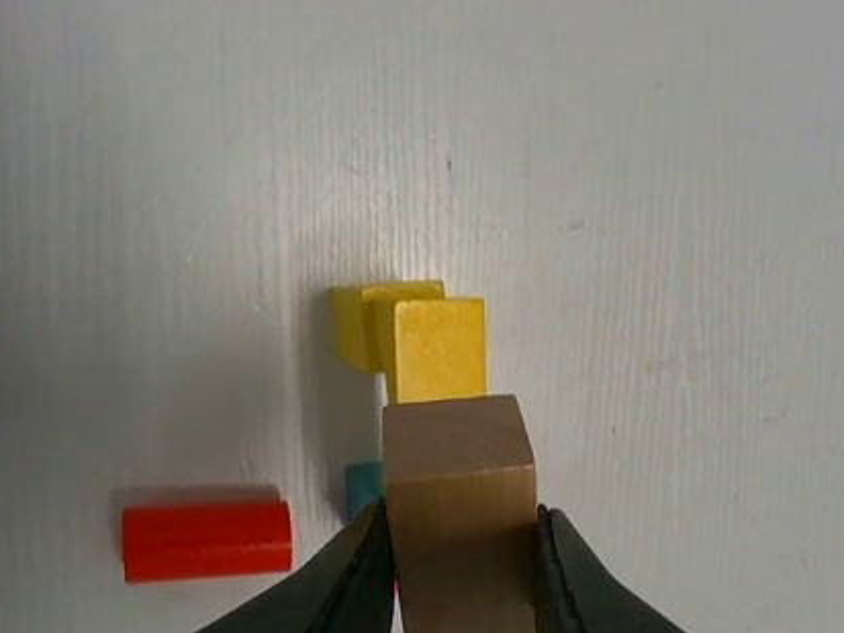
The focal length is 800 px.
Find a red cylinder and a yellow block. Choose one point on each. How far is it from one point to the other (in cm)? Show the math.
Red cylinder: pixel (225, 536), depth ≈ 25.1 cm
Yellow block: pixel (430, 339), depth ≈ 20.6 cm
Gap across the image ≈ 8.9 cm
Depth gap = 25.1 − 20.6 = 4.5 cm
Total distance = √(gap across the image² + depth gap²) = √(8.9² + 4.5²) = 10.0 cm
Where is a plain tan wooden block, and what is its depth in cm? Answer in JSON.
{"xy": [456, 454], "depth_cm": 13.1}
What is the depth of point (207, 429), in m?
0.263
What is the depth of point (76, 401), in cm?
24.7
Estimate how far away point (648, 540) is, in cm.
33.1
